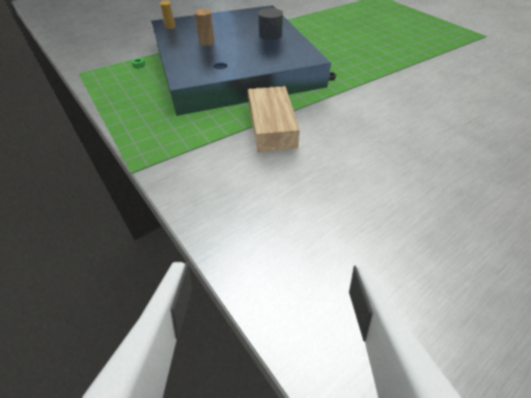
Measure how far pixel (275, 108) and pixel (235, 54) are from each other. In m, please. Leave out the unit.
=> 0.122
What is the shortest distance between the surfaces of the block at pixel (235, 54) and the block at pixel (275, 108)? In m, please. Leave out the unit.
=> 0.011
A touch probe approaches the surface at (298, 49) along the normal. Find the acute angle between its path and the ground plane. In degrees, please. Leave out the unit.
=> 90
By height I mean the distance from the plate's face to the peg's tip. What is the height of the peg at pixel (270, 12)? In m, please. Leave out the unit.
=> 0.029
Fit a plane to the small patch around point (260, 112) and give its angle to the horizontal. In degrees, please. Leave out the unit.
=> 0
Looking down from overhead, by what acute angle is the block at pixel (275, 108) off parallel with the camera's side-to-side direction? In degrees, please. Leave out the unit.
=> 82
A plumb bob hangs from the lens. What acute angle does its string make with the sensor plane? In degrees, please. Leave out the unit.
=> 49
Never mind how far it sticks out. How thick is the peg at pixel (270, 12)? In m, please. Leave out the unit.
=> 0.034
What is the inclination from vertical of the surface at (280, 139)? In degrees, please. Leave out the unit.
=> 0
